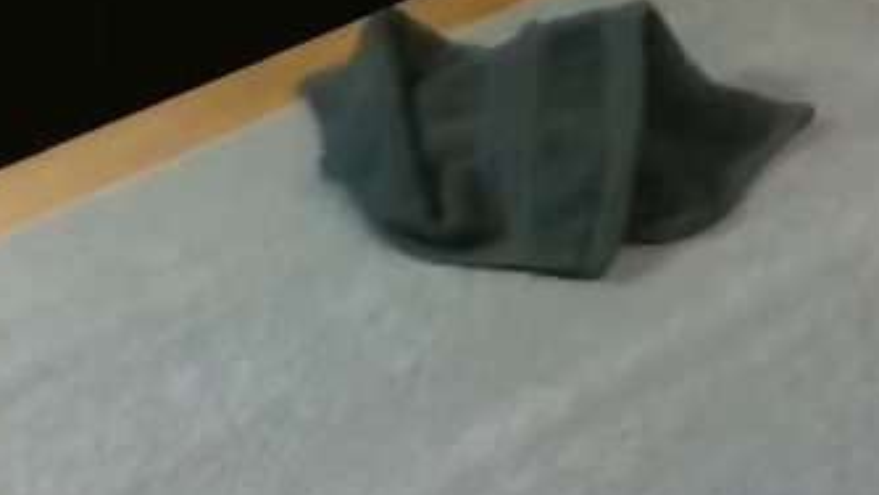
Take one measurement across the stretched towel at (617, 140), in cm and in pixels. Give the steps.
Physical span ≈ 21.0 cm
Edge pixels: (324, 150), (789, 135)
Span in the image = √((789 - 324)² + (150 - 135)²) = 465 px
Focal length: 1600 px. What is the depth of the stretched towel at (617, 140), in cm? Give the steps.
Distance from the camera = focal length · physical span / span in the image = 1600 · 21.0 / 465 = 72.3 cm
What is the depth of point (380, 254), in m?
0.68
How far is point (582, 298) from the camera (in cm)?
64.1
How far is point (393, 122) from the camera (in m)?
0.70
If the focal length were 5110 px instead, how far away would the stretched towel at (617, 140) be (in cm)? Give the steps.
Distance from the camera = focal length · physical span / span in the image = 5110 · 21.0 / 465 = 230.8 cm
